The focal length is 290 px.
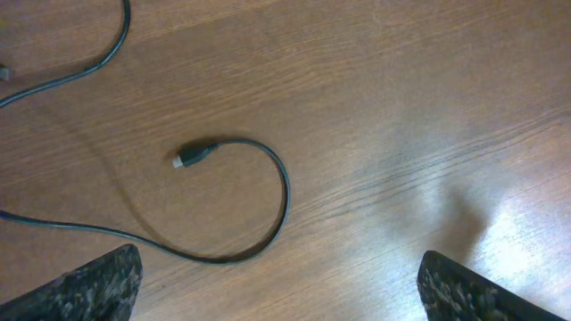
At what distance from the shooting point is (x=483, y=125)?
39.7 cm

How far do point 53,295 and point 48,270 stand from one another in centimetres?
33.0

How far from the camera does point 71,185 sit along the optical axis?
1.002 ft

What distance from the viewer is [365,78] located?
36.1 centimetres

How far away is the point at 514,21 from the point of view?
15.69 inches

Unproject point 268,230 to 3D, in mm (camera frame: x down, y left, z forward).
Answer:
(83, 21, 348)

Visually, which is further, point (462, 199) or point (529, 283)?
point (529, 283)

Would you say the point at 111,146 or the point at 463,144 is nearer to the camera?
the point at 111,146

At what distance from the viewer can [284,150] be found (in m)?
0.35

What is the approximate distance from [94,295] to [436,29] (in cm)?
44.2

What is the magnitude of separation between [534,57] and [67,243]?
0.64 m

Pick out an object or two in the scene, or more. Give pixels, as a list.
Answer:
- thin black cable (287, 188)

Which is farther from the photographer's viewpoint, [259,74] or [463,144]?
[463,144]

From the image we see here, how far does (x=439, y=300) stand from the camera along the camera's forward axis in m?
0.09

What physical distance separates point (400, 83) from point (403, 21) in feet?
0.26

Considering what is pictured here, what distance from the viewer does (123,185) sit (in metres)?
0.32

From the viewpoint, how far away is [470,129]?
394mm

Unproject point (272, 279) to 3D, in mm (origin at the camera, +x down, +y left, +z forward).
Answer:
(144, 17, 352)
